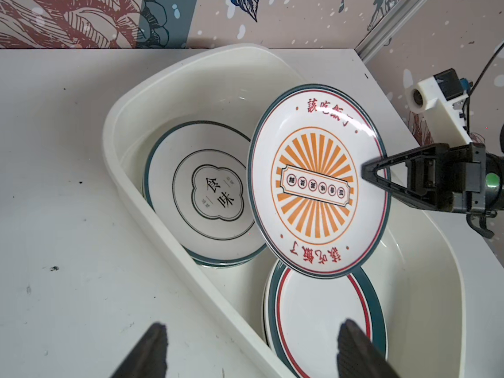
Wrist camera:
Is 20 inches more than the distance from the fingertips to the teal-banded plate near (x=308, y=305)?
Answer:
yep
Is the round white orange-sun plate near (x=320, y=212) located on the left relative to the gripper in this image?
Answer:
nope
Is the round white orange-sun plate near (x=320, y=212) beyond where the jaws end up after a 3.5 inches advance along their pointing direction?
Answer:
yep
